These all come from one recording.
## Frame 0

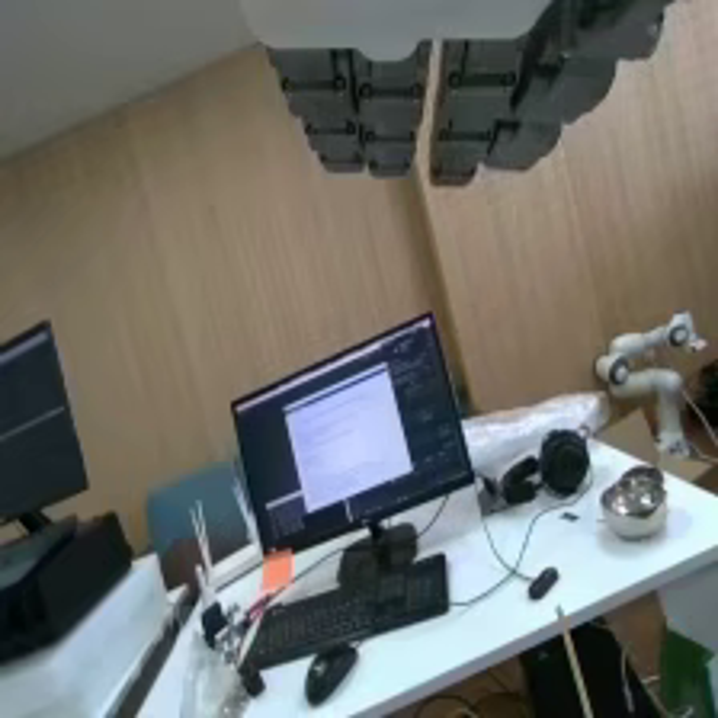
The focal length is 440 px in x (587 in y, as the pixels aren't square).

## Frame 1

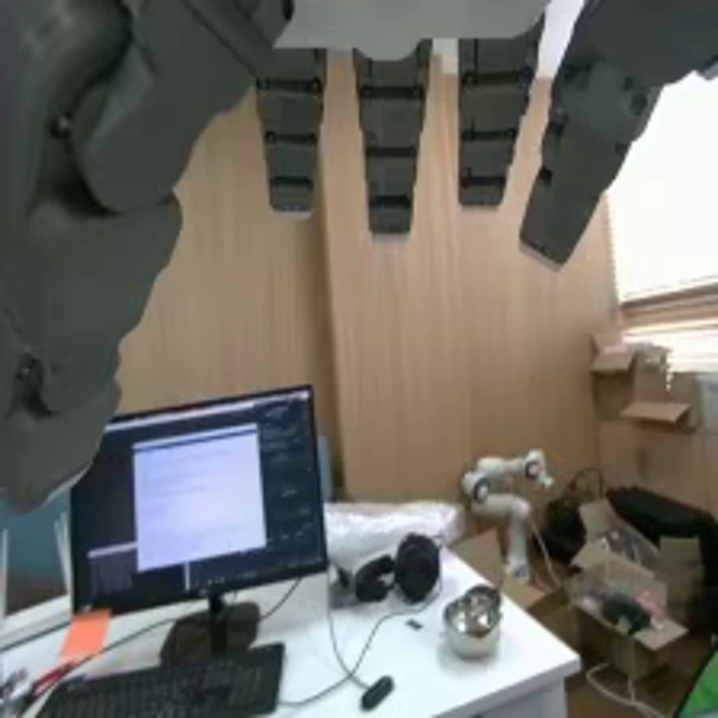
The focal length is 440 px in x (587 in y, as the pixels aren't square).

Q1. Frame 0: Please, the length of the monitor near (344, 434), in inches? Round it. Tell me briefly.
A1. Probably 21 inches.

